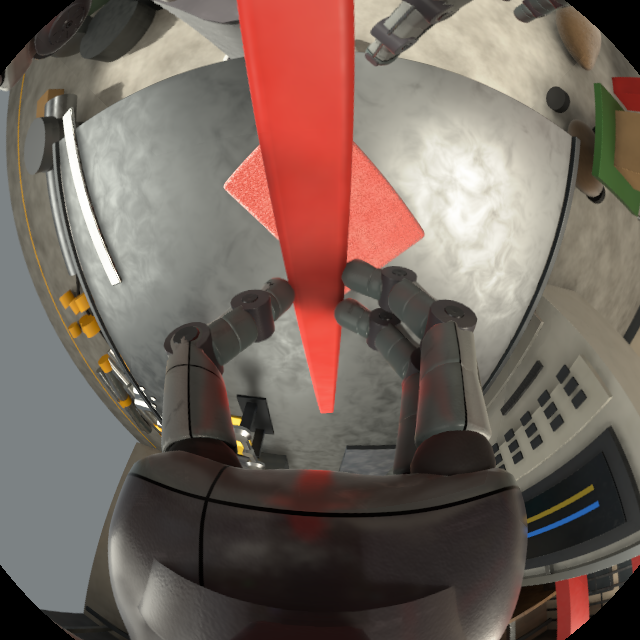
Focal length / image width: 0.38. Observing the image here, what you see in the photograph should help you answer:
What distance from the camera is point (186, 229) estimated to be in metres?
0.43

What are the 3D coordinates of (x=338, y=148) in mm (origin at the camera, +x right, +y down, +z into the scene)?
(6, -53, 61)

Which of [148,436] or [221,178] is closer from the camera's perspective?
[221,178]

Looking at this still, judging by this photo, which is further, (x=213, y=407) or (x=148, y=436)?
(x=148, y=436)

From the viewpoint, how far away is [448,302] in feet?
0.26

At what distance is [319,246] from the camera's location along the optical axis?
0.323 ft

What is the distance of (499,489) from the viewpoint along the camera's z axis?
0.93 inches

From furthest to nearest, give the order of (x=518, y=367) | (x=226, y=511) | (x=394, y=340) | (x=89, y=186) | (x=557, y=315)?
(x=518, y=367)
(x=557, y=315)
(x=89, y=186)
(x=394, y=340)
(x=226, y=511)

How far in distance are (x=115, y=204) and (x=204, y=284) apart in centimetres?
31.7

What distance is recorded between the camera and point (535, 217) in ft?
1.16

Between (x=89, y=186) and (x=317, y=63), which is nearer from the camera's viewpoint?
(x=317, y=63)

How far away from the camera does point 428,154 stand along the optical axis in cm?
32.7

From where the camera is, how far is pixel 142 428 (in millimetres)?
2766

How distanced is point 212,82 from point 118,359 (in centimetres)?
90.9

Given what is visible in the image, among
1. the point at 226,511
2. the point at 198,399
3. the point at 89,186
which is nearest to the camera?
the point at 226,511

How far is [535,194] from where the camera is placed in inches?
12.76

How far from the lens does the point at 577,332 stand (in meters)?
0.79

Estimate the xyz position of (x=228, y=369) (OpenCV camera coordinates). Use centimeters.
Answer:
(-26.8, 14.5, 66.6)

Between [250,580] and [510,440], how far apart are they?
6.151ft

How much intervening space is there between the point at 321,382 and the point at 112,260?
0.62m

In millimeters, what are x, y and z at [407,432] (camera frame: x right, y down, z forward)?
(27, 35, 66)

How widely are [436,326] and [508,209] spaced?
0.51 meters

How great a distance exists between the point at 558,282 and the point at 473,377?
7.363ft
